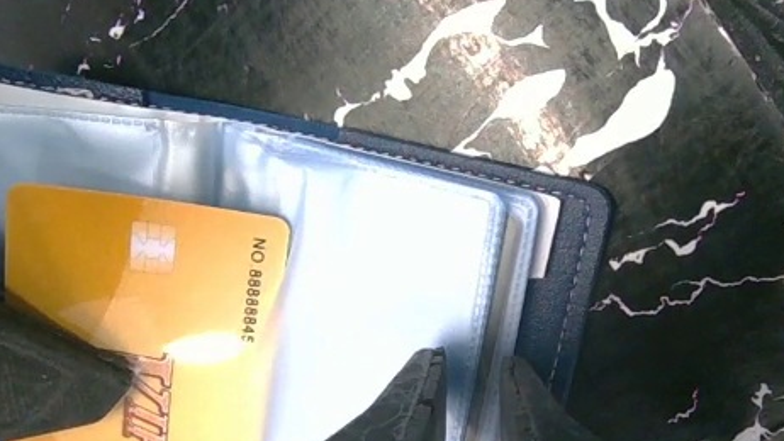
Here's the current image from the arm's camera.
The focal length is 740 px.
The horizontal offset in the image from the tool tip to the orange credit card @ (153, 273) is 6cm left.
